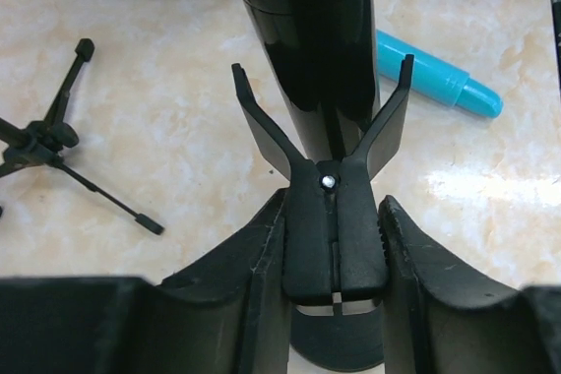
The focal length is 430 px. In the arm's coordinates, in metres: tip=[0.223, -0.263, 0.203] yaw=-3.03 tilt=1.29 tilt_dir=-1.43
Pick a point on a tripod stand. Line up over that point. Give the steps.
Tripod stand: at (37, 142)
Where the gripper would land: (335, 204)
Gap right in the picture ≈ -0.251 m
Gap up in the picture ≈ 0.098 m
Picture right, in the arm's axes = (cos(yaw), sin(yaw)) = (cos(-3.03), sin(-3.03)) = (-0.994, -0.111)
Picture up, in the arm's axes = (-sin(yaw), cos(yaw)) = (0.111, -0.994)
Move = gap right × picture right + gap up × picture up = -0.251 × (-0.994, -0.111) + 0.098 × (0.111, -0.994) = (0.260, -0.070) m
New position = tip + move = (0.223, -0.263) + (0.260, -0.070) = (0.483, -0.333) m
Distance to move = √(0.260² + (-0.070)²) = 0.269 m
Lined up to begin with (within 0.02 m)? 0.269 ≥ 0.02, so no
